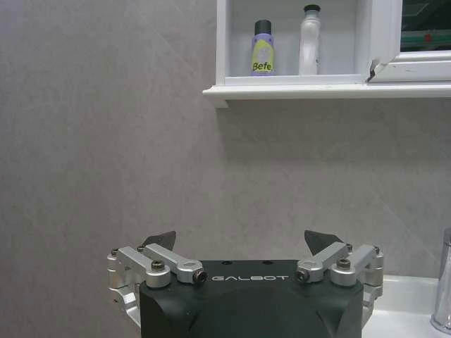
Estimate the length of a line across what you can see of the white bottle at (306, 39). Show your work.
True span ≈ 3.5 cm
Edges: (300, 39), (318, 40)
Span in the image = sqrt((318 - 300)^2 + (40 - 39)^2) = 18 px
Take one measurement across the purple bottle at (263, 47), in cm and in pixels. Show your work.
True span ≈ 4.2 cm
Edges: (252, 47), (273, 47)
Span in the image = 273 - 252 = 21 px
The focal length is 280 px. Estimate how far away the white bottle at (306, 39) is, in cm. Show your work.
Depth = focal length * true span / span in the image = 280 * 3.5 / 18 = 54.4 cm
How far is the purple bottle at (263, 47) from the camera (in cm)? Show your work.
Depth = focal length * true span / span in the image = 280 * 4.2 / 21 = 56.0 cm
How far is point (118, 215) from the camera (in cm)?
68.3
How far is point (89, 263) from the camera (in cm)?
70.1
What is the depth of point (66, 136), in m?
0.690
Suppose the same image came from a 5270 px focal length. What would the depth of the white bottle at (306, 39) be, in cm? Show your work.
Depth = focal length * true span / span in the image = 5270 * 3.5 / 18 = 1024.7 cm
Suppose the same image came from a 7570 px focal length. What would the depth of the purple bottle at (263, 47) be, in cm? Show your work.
Depth = focal length * true span / span in the image = 7570 * 4.2 / 21 = 1514.0 cm
